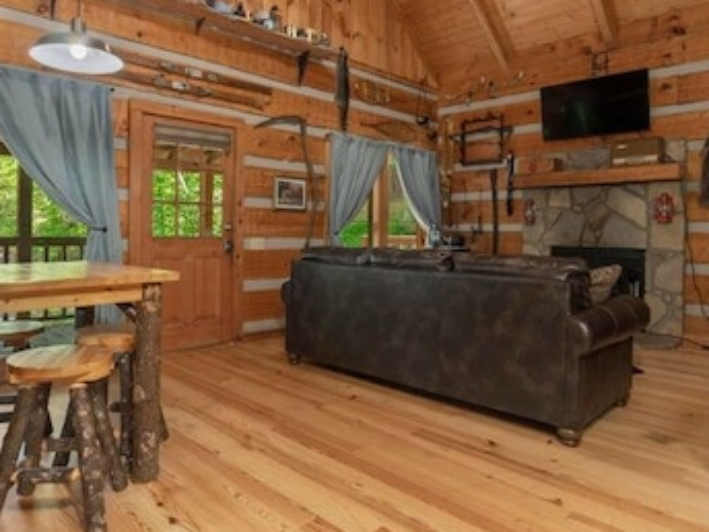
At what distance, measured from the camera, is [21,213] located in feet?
18.4

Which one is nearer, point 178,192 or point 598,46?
point 178,192

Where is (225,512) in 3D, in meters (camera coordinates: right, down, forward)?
(-0.49, 0.91, 1.92)

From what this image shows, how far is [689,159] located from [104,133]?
5.36m

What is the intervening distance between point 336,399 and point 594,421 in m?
1.44

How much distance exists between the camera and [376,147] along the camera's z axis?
5913 millimetres

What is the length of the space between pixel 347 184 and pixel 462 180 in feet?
6.30

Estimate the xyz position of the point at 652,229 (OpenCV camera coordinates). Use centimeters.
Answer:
(291, -39, 529)

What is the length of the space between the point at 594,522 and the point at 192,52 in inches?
168

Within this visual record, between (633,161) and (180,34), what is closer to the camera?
(180,34)

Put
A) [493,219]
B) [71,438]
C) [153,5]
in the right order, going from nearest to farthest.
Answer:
[71,438]
[153,5]
[493,219]

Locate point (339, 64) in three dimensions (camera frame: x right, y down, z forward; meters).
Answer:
(-0.19, -2.19, 5.36)

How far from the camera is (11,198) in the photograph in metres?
6.02

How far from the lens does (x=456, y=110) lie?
6765 mm

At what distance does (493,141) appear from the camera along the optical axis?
6.47 meters

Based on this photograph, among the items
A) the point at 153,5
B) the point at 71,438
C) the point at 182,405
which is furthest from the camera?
the point at 153,5

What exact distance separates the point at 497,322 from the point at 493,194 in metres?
3.83

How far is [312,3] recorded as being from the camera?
532 cm

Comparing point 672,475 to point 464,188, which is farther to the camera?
point 464,188

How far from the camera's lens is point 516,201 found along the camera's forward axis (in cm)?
631

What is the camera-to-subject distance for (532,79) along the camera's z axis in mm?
6089

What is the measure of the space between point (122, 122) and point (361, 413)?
9.44 feet

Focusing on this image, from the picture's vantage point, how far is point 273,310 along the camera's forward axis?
16.7 ft
